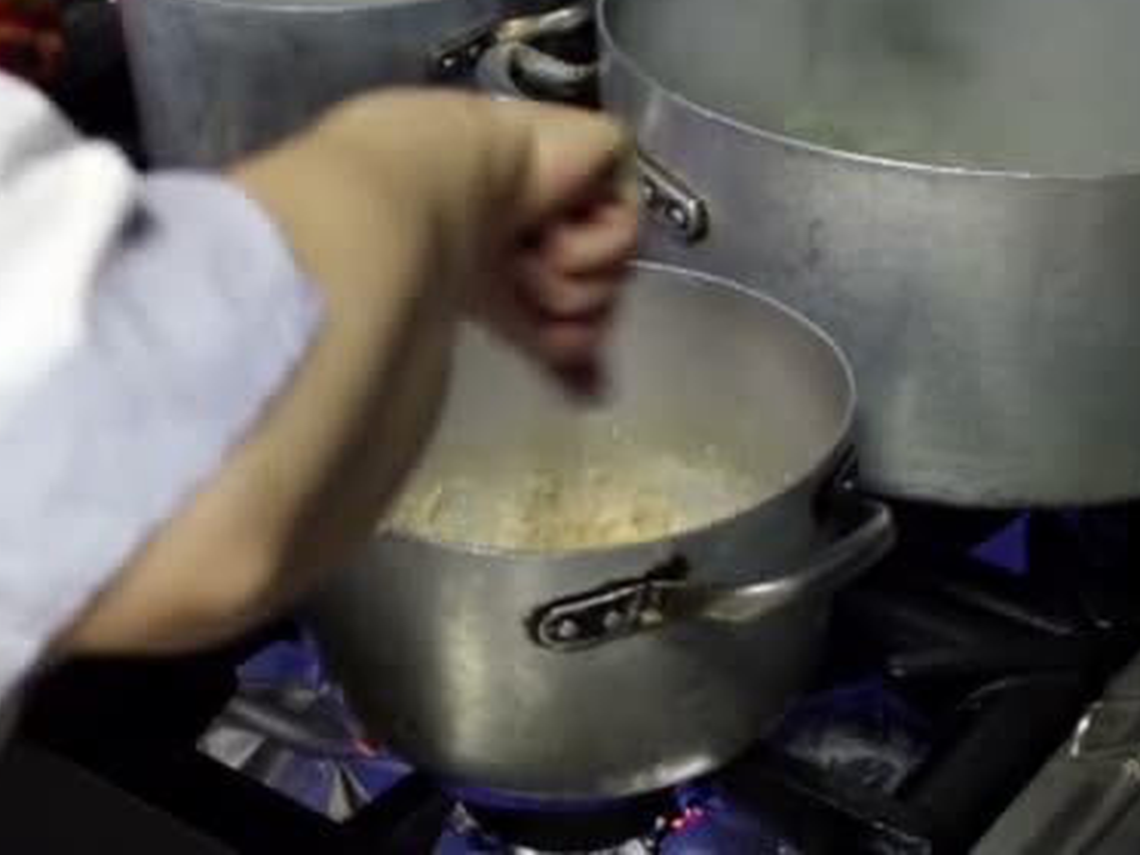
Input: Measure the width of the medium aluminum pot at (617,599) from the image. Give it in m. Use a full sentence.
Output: The span of the medium aluminum pot at (617,599) from edge to edge is 0.244 m.
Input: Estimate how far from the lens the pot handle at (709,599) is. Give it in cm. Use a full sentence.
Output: The pot handle at (709,599) is at a depth of 115.3 cm.
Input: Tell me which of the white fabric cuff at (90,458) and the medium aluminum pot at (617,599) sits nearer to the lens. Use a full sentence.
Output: Comparing the white fabric cuff at (90,458) and the medium aluminum pot at (617,599), the smaller distance from the camera belongs to the white fabric cuff.
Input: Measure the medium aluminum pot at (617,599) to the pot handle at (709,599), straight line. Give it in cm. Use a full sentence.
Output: The direct distance between the medium aluminum pot at (617,599) and the pot handle at (709,599) works out to 3.7 cm.
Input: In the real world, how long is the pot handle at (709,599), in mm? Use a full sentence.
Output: The longest visible dimension of the pot handle at (709,599) is 144 mm.
